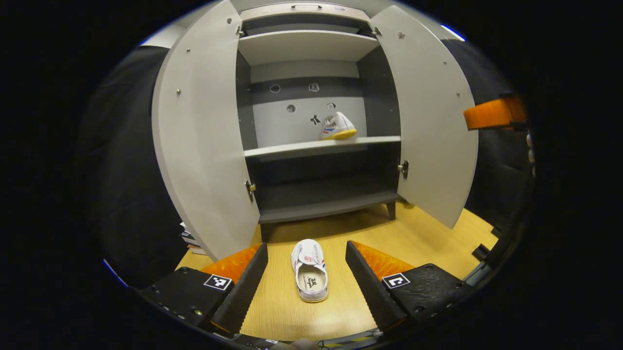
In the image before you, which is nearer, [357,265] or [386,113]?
[357,265]

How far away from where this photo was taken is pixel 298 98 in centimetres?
57.5

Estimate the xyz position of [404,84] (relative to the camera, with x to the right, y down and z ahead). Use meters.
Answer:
(0.263, -0.293, 0.302)

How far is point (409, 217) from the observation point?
1.620 ft

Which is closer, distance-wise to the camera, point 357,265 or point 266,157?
point 357,265

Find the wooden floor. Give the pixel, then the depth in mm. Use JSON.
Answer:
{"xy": [413, 238], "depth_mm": 390}

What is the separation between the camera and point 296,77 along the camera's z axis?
53.6 centimetres

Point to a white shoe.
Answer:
(310, 270)

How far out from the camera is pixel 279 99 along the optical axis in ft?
1.86

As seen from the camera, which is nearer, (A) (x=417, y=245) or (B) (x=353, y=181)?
(A) (x=417, y=245)

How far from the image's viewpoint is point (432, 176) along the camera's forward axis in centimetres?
29.7

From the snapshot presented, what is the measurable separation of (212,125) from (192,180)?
0.393 feet

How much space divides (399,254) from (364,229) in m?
0.16

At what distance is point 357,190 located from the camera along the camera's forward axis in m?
0.52

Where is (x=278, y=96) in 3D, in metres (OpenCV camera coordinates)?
(-0.134, -0.375, 0.561)

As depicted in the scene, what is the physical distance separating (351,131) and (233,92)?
324 mm

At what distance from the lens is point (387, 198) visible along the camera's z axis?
443 millimetres

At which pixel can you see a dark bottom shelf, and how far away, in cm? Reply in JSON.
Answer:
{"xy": [326, 206], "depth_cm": 45.4}

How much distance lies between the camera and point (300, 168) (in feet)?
2.12

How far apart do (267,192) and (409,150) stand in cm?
51.2
